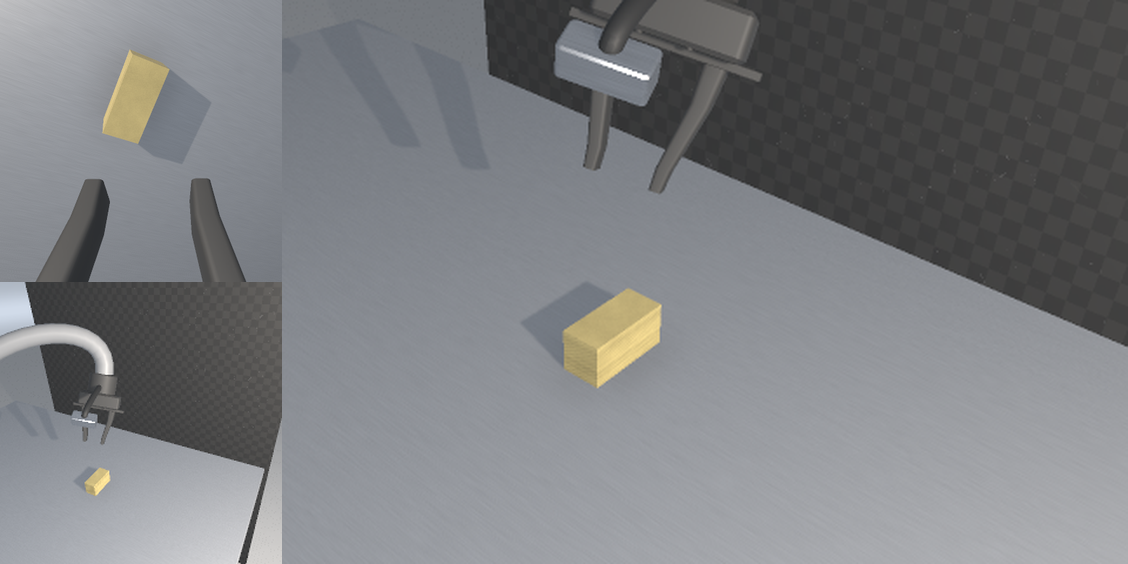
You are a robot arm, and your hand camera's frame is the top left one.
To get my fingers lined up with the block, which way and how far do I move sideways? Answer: 0.8 inches left to line up with the block.
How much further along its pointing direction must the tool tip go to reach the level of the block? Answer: The block: 4.2 inches.
